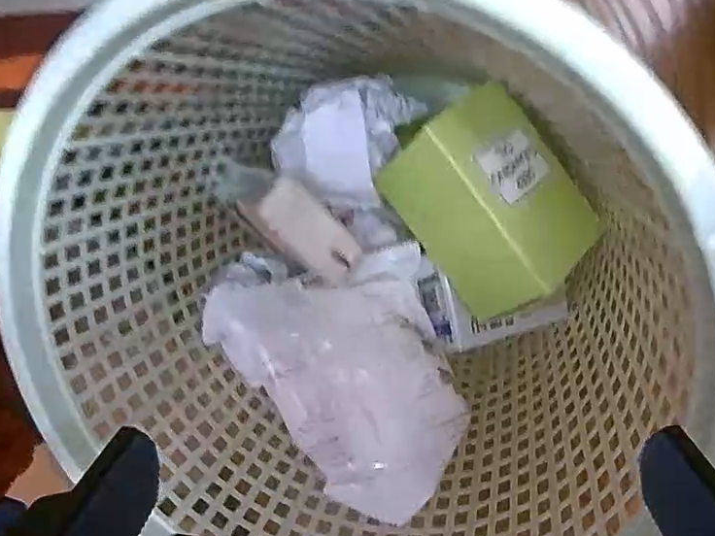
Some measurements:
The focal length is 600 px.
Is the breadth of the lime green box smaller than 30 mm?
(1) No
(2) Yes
1

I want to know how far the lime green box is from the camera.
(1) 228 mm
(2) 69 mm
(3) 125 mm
1

